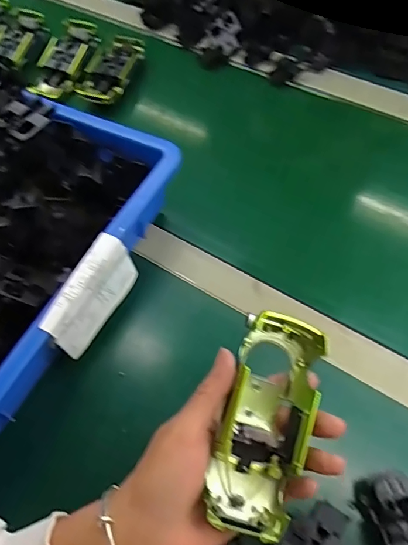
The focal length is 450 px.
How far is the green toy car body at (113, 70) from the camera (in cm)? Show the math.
Endpoints: (132, 37), (92, 102)
True span ≈ 10.7 cm
Apparent span = sqrt((132 - 92)^2 + (102 - 37)^2) = 76 px
Distance from the camera = focal length * true span / apparent span = 450 * 10.7 / 76 = 63.4 cm
